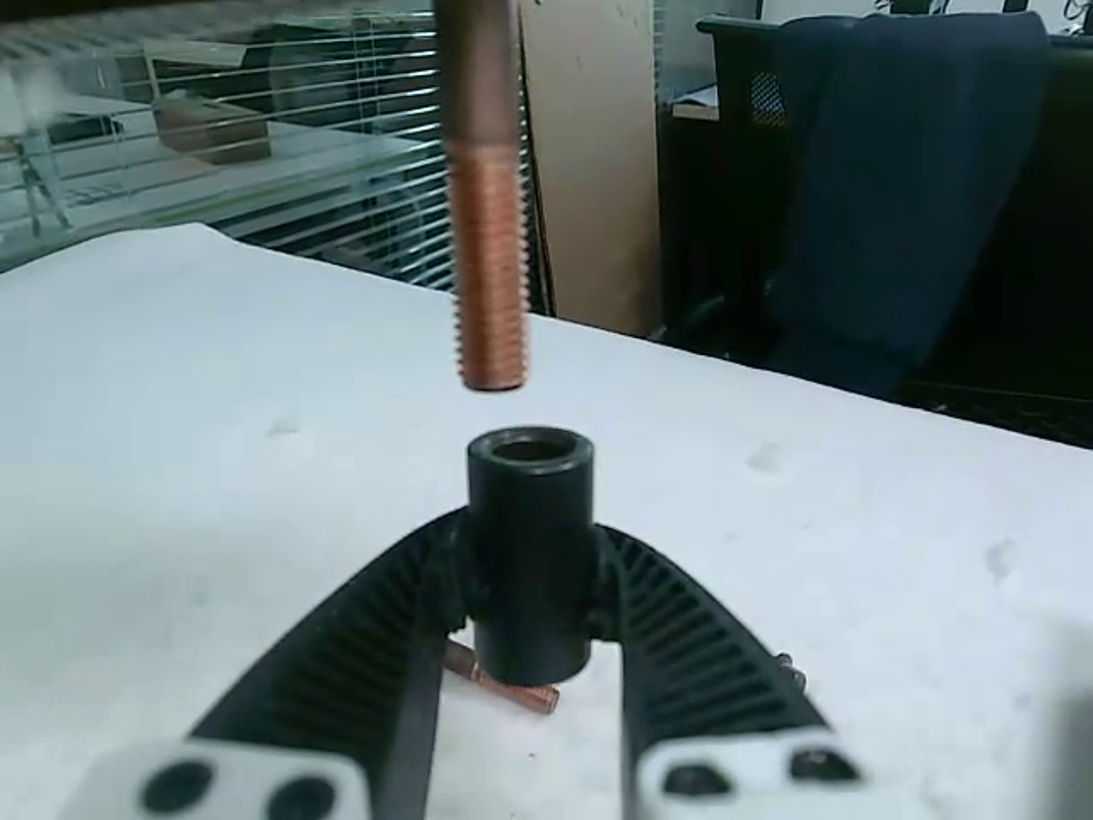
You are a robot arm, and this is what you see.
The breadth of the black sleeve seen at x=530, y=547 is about 20 mm.
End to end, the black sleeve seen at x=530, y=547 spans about 42 mm.
